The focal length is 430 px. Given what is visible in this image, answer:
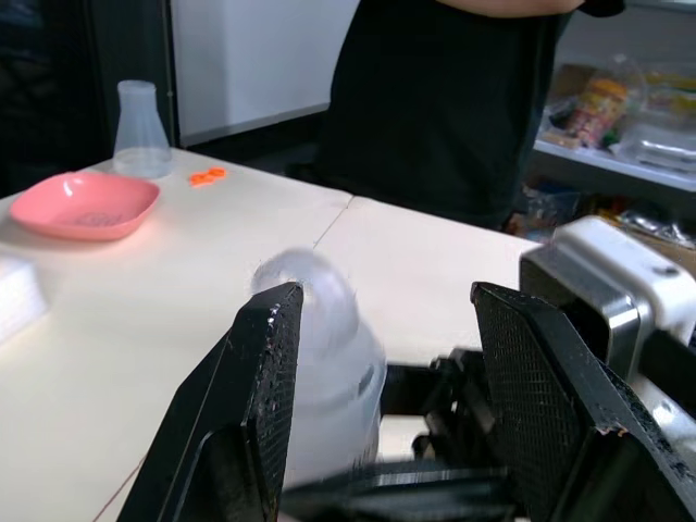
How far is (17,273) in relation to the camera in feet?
1.13

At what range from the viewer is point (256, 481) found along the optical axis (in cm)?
6.5

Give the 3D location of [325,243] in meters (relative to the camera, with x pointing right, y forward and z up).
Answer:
(-0.026, 0.565, 0.025)

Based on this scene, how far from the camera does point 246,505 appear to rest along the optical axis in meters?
0.07

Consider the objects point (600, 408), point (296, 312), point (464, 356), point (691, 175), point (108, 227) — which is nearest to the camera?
point (600, 408)

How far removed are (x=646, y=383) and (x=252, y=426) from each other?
0.12 m

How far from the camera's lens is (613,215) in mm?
1449

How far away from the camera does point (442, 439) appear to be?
0.493 feet

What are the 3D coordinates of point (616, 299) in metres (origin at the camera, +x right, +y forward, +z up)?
(0.075, 0.117, -0.010)

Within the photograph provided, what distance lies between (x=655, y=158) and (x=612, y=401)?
5.090 ft

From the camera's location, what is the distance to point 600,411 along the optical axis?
0.199 ft

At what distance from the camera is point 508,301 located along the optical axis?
8.6 centimetres

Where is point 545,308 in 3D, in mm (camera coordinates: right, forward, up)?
(38, 82, -9)

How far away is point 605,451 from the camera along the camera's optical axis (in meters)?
0.06

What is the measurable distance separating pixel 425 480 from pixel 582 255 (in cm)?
8.2

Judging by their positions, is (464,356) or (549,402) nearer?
(549,402)

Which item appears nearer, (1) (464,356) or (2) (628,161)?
(1) (464,356)

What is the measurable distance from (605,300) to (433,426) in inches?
2.94

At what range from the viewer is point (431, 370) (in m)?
0.16

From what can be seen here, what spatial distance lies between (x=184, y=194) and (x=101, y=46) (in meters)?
0.57

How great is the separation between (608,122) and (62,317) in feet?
5.23

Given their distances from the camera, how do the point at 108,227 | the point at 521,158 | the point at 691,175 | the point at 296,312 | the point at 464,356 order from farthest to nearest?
the point at 691,175 → the point at 521,158 → the point at 108,227 → the point at 464,356 → the point at 296,312
